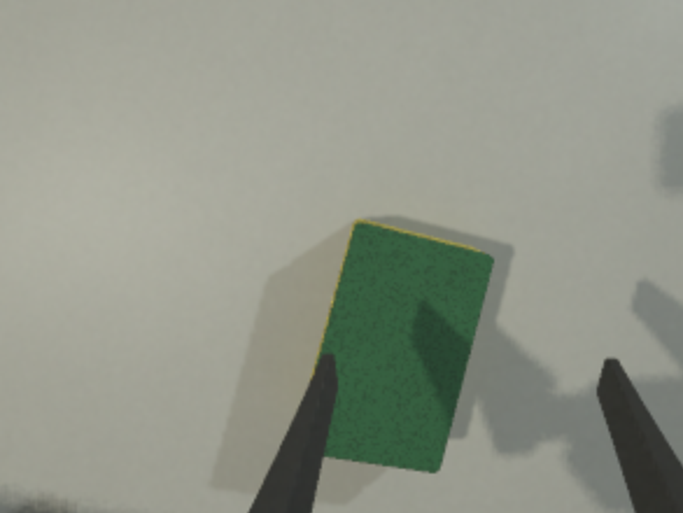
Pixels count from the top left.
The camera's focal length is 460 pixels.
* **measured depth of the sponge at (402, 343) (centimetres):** 18.9
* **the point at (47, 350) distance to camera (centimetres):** 22.1
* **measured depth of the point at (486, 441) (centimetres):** 22.6
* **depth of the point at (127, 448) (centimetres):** 22.7
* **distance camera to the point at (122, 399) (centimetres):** 22.4
